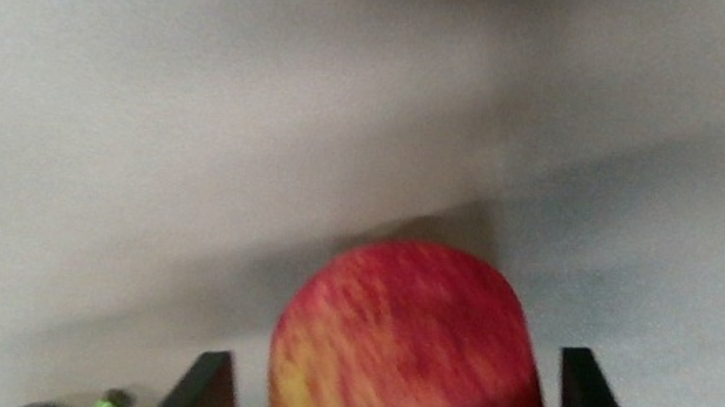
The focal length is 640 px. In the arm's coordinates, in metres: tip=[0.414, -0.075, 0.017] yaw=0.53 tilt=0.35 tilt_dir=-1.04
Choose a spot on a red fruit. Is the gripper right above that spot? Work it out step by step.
Red fruit: at (408, 396)
Going straight down, the gripper lands at: (400, 372)
Offset right in the picture ≈ 0.004 m
Offset up in the picture ≈ 0.025 m, after correcting for the viewing angle (in raw pixels, the point is below the landing spot)
Picture right, in the arm's axes = (cos(yaw), sin(yaw)) = (cos(0.53), sin(0.53)) = (0.863, 0.506)
Picture up, in the arm's axes = (-sin(yaw), cos(yaw)) = (-0.506, 0.863)
Move = offset right × picture right + offset up × picture up = 0.004 × (0.863, 0.506) + 0.025 × (-0.506, 0.863) = (-0.009, 0.024) m
Target = tip + move = (0.414, -0.075) + (-0.009, 0.024) = (0.405, -0.051) m
Length of the move = √((-0.009)² + 0.024²) = 0.026 m
Lined up (within 0.02 m)? 0.026 ≥ 0.02, so no
